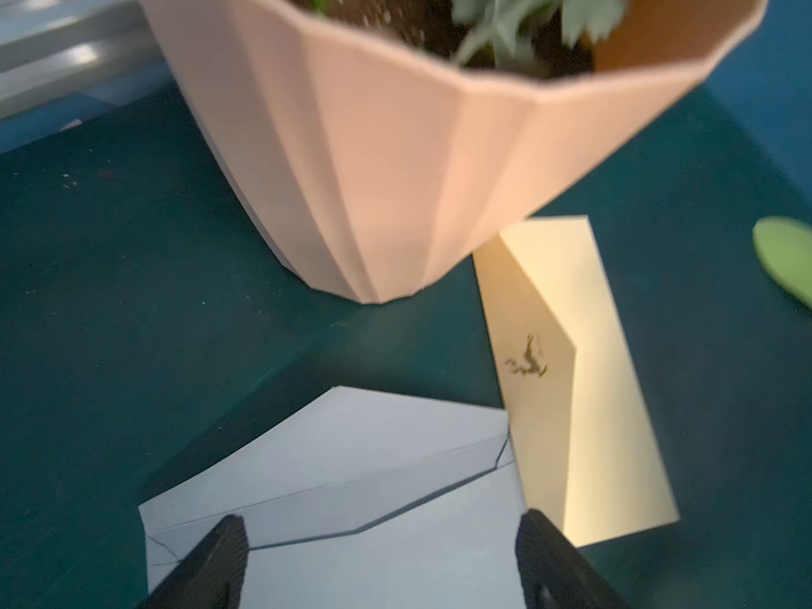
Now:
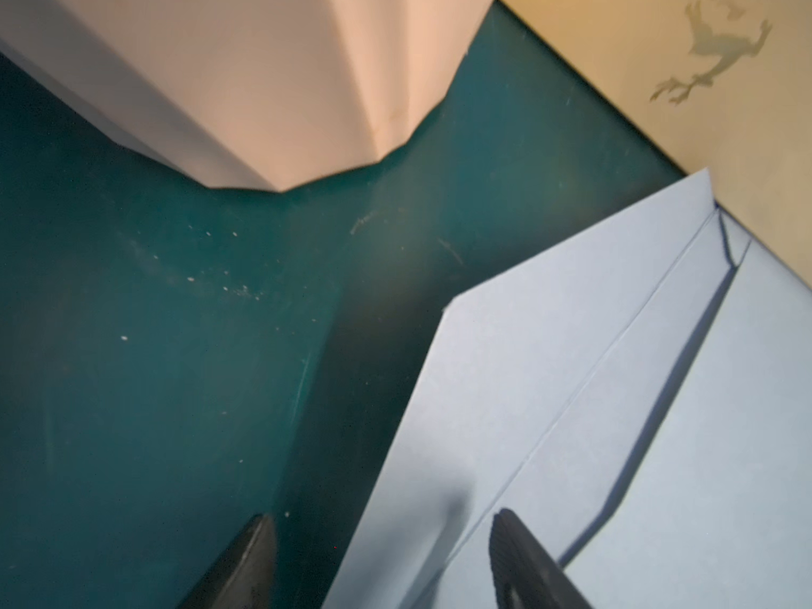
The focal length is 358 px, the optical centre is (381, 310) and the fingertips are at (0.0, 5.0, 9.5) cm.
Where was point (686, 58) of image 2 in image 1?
[521, 356]
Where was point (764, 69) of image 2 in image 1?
[540, 385]
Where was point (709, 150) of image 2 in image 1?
[514, 404]
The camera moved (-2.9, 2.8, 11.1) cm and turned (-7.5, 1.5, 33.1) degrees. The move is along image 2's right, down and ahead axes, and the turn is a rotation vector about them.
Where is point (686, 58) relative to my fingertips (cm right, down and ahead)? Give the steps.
Match in image 1: (521, 356)
Lens distortion: small
With the camera's turn undone = (521, 356) rotated by (7.5, -1.5, -33.1) degrees = (501, 230)
Parallax in x = 501 - 686 = -185 px
Pixels from centre = 501 - 381 = 120 px
Depth = (focal length × move right - pixels from centre × move ahead) / parallax = (358 × (-2.9) - 120 × 11.1) / (-185) = (-1038.2 - 1332) / (-185) = -2370.2 / (-185) = 12.8 cm
Right of the camera ≈ 10.9 cm
Down from the camera ≈ -8.5 cm
From the fingertips = (right, down, depth) - fingertips = (10.9, -8.5, 12.8) - (0.0, 5.0, 9.5) = (10.9, -13.5, 3.3) cm
Between the fingers? no
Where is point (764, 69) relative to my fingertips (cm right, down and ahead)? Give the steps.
Match in image 1: (540, 385)
Lens distortion: small
With the camera's turn undone = (540, 385) rotated by (7.5, -1.5, -33.1) degrees = (531, 245)
Parallax in x = 531 - 764 = -233 px
Pixels from centre = 531 - 381 = 150 px
Depth = (focal length × move right - pixels from centre × move ahead) / parallax = (358 × (-2.9) - 150 × 11.1) / (-233) = (-1038.2 - 1665) / (-233) = -2703.2 / (-233) = 11.6 cm
Right of the camera ≈ 12.4 cm
Down from the camera ≈ -7.4 cm
From the fingertips = (right, down, depth) - fingertips = (12.4, -7.4, 11.6) - (0.0, 5.0, 9.5) = (12.4, -12.4, 2.1) cm
Between the fingers? no
